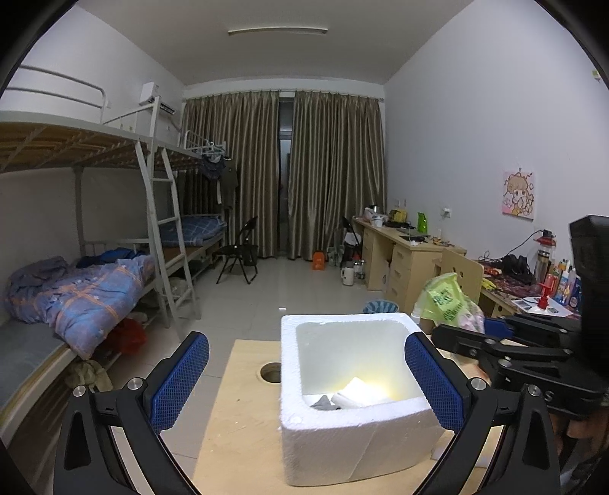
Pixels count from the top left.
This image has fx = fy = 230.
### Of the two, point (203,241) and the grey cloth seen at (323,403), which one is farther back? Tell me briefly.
Probably point (203,241).

